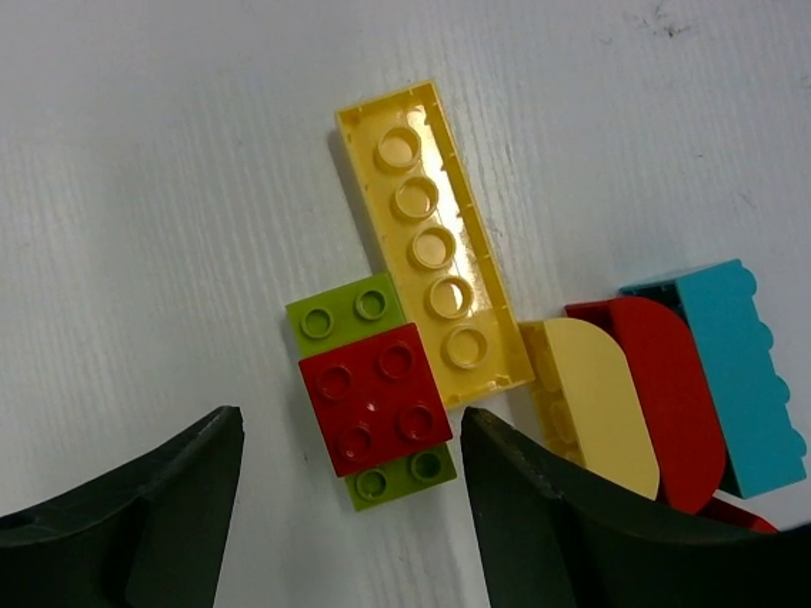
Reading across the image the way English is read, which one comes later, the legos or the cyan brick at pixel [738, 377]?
The cyan brick
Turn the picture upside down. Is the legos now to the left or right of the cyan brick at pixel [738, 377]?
Right
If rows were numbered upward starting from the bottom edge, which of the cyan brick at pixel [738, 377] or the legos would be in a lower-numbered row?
The cyan brick
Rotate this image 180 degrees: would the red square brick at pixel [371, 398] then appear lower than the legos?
No
